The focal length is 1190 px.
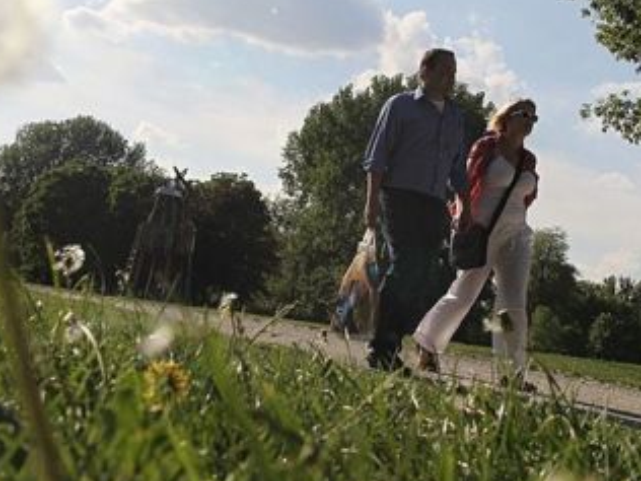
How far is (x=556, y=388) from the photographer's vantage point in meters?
2.95

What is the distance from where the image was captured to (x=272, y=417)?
5.20 feet

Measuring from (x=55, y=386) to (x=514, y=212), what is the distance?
6692 mm

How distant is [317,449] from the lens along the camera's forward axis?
1.46 m

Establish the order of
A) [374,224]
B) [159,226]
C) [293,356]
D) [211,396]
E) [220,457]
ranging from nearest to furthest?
[220,457], [211,396], [293,356], [374,224], [159,226]

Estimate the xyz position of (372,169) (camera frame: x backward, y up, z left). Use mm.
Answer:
(-8231, 491, -357)

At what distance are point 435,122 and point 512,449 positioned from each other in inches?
232

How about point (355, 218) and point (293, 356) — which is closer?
point (293, 356)

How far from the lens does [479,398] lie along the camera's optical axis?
10.6 feet

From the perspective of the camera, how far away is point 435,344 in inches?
323

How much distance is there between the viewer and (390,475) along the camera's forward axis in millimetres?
2025

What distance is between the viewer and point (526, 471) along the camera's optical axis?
7.68 feet

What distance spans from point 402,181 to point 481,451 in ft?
19.6

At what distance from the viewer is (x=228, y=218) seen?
71.4 meters

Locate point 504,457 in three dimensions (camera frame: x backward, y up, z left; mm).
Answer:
(-2457, -447, -378)

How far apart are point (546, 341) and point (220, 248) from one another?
2317cm

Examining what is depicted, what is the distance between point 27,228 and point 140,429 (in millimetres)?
74570

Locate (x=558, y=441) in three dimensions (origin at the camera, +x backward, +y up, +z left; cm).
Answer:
(-268, -45, -53)

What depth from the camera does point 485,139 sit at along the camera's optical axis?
8.40 meters

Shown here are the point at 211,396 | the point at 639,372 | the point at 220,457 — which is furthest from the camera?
the point at 639,372

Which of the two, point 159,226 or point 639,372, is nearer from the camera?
point 159,226

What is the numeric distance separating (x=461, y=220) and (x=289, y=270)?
63315 mm

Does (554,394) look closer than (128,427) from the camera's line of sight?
No
